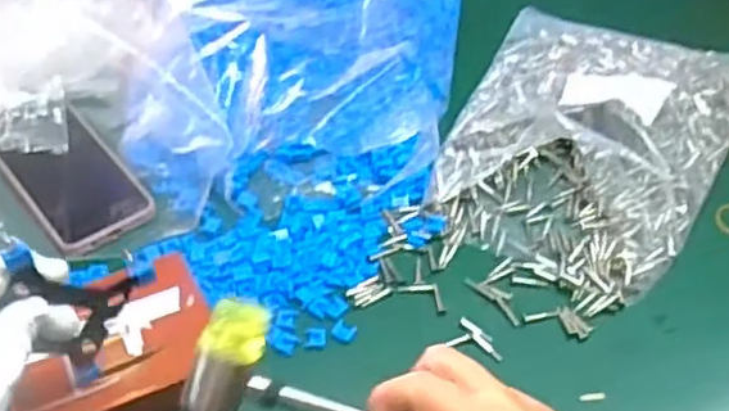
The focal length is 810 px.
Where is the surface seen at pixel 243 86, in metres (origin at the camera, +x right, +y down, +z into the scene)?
(-0.100, -0.094, 0.669)

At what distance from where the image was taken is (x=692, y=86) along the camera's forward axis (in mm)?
704

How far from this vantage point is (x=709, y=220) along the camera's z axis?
2.094ft

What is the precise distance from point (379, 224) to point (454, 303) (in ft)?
0.297

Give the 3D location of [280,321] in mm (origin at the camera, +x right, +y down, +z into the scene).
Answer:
(-59, 81, 548)

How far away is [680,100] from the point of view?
0.689 metres

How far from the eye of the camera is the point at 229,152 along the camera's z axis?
62.9cm

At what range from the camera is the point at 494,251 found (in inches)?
23.88

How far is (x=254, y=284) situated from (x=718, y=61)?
45.5 centimetres

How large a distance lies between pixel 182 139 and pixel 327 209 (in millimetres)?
128

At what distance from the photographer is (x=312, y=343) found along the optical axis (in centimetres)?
53.8

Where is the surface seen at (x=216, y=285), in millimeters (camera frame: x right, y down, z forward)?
(-106, 58, 562)

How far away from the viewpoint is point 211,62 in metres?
0.668

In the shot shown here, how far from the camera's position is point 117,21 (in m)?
0.765

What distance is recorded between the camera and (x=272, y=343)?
53.3 cm

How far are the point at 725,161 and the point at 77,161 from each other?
59.9cm

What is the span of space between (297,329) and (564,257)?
0.674ft

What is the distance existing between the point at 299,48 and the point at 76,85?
0.639 feet
